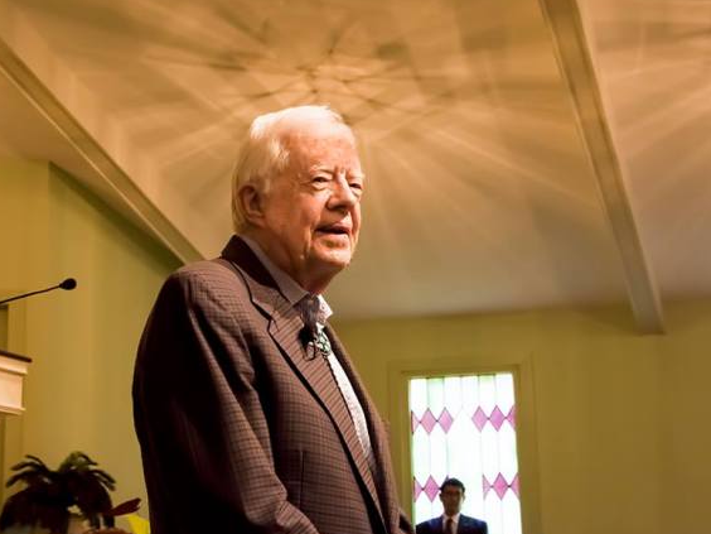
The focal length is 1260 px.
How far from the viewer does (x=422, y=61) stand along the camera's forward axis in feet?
19.1

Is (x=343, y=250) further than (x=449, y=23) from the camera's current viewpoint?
No

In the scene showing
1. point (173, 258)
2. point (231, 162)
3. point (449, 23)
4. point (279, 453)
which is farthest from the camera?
point (173, 258)

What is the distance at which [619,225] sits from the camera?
7.36m

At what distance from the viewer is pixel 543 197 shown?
753 cm

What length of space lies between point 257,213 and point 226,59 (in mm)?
4355

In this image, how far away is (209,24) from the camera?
5518mm

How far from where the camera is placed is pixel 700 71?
18.9 ft

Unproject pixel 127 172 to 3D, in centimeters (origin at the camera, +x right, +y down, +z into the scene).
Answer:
(-125, -52, 695)

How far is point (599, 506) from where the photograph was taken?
9.71 m

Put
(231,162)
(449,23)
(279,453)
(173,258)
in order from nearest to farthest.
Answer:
(279,453), (449,23), (231,162), (173,258)

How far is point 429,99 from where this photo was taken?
6.24 metres

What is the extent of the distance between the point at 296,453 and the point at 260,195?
362mm

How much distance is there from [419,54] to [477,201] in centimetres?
203

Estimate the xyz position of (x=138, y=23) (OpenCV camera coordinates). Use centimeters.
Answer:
(-96, -108, 559)

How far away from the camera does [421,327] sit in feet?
34.4

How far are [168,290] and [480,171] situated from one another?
5.78 meters

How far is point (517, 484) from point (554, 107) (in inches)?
177

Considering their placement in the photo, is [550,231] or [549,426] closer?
[550,231]

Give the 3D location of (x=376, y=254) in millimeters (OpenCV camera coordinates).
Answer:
(142, -86, 8632)

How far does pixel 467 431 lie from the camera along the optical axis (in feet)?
33.2

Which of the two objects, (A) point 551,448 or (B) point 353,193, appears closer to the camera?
(B) point 353,193

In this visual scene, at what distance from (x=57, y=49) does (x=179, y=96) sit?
0.65 meters
